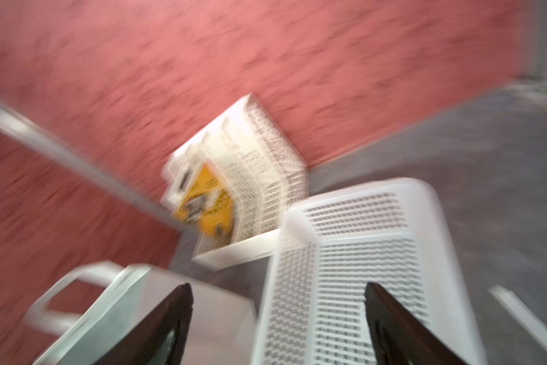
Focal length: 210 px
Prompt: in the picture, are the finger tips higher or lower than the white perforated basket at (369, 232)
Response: The finger tips are lower in the picture.

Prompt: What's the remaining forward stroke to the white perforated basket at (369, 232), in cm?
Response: Looks like 25.3 cm.

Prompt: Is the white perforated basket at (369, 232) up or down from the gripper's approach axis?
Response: Go down.

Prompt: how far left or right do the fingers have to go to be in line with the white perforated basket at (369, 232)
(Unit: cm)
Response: 18.0 cm right, roughly.

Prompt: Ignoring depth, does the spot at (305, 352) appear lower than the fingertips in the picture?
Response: Yes.

